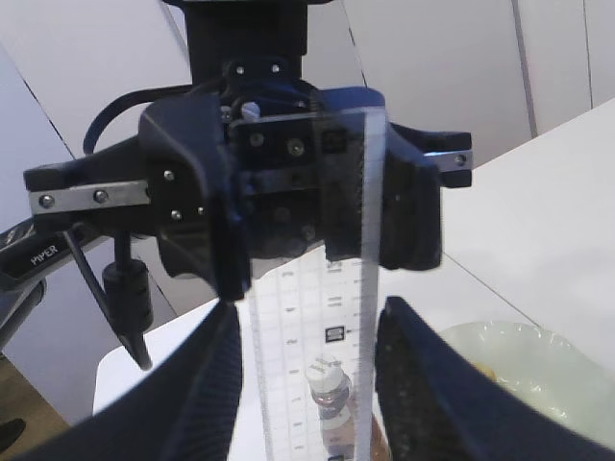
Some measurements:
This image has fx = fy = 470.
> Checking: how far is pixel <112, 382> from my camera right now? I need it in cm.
Its depth is about 80.9 centimetres.
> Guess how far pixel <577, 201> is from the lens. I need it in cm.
Its depth is about 76.5 centimetres.
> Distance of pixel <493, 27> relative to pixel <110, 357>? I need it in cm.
119.7 centimetres or so.
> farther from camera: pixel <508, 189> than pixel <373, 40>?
Nope
